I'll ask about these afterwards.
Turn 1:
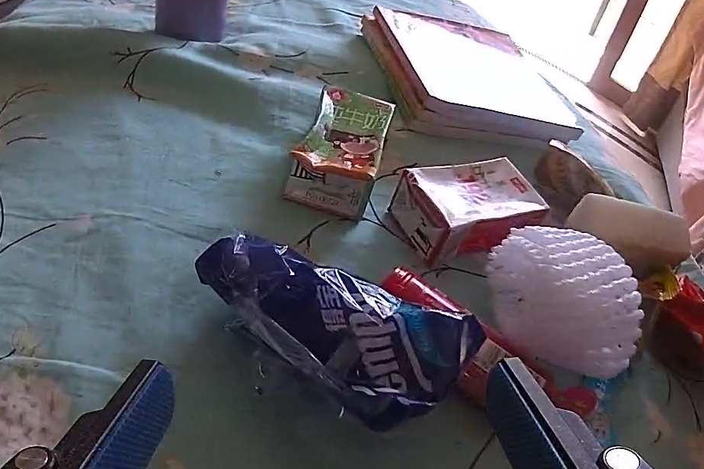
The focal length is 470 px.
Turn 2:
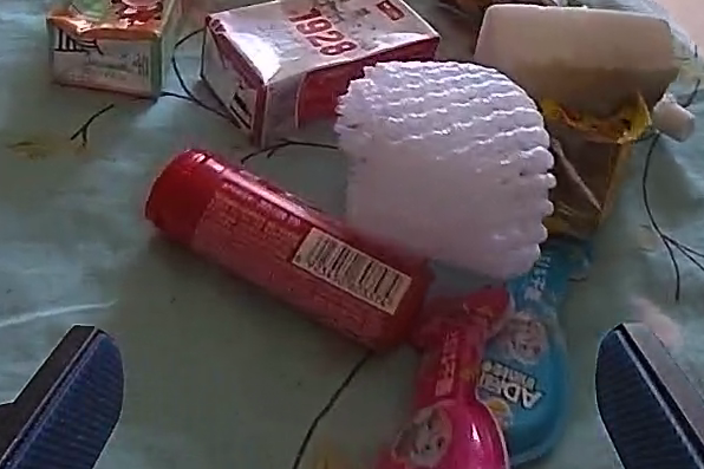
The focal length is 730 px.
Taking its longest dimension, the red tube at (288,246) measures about 0.09 m.
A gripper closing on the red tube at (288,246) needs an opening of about 0.03 m.
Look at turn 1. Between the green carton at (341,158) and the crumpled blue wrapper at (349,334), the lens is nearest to the crumpled blue wrapper.
